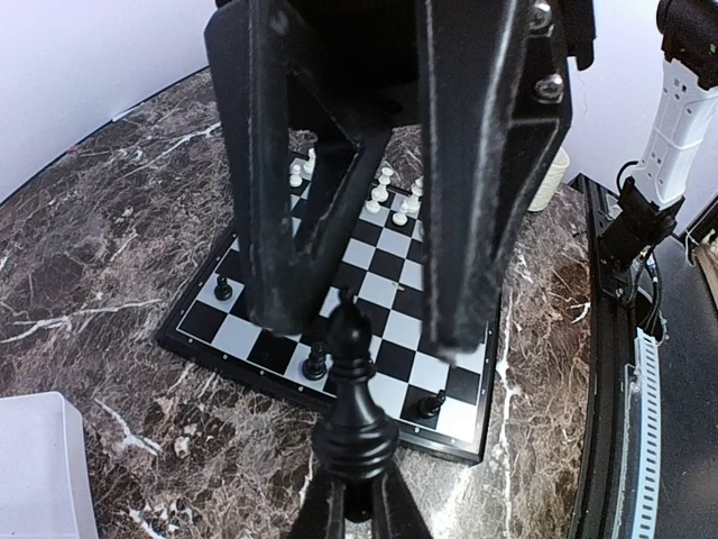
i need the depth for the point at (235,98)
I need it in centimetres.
7.6 centimetres.
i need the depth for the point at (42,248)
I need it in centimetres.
31.6 centimetres.
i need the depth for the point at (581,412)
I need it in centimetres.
32.8 centimetres.
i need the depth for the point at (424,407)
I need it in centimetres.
28.2 centimetres.
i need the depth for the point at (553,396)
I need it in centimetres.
33.3 centimetres.
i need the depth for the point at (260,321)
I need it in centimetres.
7.7 centimetres.
